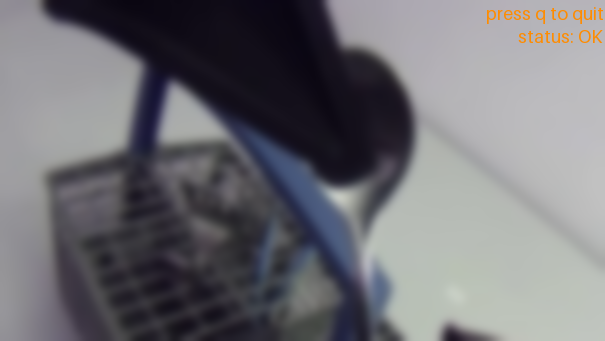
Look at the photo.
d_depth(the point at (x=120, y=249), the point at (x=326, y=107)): 16 centimetres.
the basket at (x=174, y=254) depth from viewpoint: 29 centimetres.
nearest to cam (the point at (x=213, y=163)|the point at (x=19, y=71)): The point at (x=213, y=163).
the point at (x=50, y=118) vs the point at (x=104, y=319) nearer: The point at (x=104, y=319).
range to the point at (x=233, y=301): 28 centimetres.
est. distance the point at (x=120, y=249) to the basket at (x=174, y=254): 3 centimetres.
